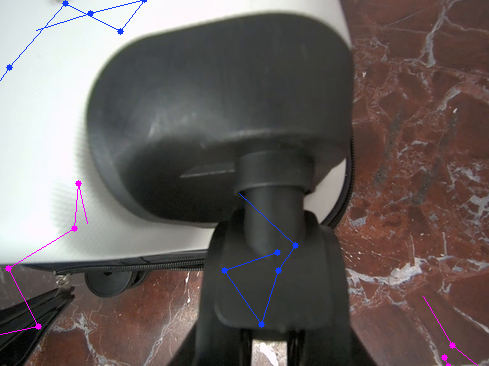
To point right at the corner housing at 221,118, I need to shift 1.0 cm left and 7.6 cm up.
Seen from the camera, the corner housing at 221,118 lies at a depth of 5.3 cm.
